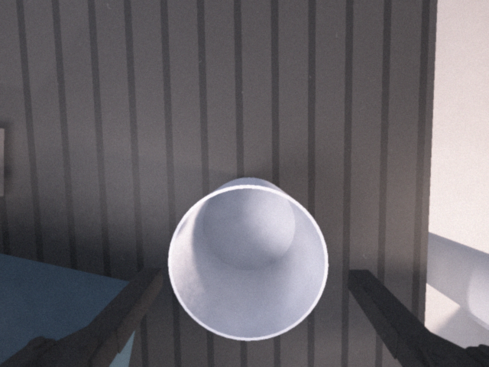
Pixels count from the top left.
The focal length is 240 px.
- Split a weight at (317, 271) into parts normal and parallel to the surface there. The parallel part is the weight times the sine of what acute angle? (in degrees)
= 90
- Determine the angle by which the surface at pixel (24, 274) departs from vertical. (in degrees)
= 0
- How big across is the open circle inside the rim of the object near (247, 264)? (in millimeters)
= 104
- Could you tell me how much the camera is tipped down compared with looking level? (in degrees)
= 86
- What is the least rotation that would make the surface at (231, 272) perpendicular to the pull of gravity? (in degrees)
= 90
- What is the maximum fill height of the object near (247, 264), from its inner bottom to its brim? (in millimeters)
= 107
